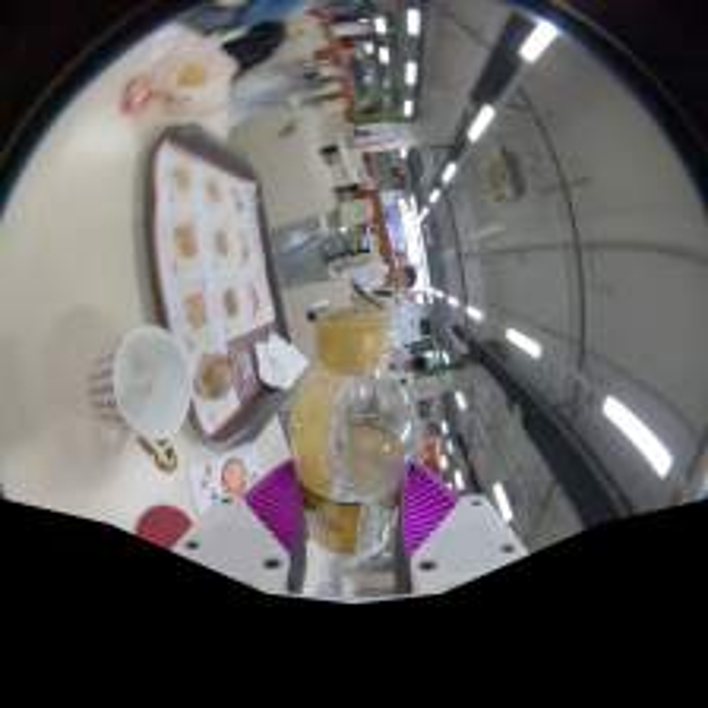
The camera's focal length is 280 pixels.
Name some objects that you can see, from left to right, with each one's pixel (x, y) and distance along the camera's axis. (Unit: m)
1. white paper cup: [143, 387]; 0.146 m
2. red round coaster: [162, 526]; 0.164 m
3. gold keychain: [165, 459]; 0.162 m
4. brown serving tray: [244, 425]; 0.320 m
5. white crumpled napkin: [279, 365]; 0.435 m

